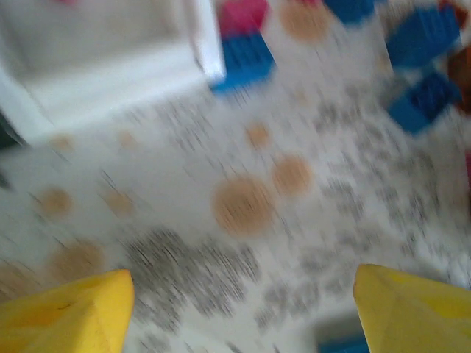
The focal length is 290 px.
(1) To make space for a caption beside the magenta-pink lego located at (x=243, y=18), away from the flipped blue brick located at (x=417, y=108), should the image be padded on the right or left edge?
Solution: left
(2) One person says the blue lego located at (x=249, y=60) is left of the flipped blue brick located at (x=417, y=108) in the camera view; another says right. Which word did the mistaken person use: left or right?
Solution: right
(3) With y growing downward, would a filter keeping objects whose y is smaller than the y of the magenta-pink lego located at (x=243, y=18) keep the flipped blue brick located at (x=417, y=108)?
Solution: no
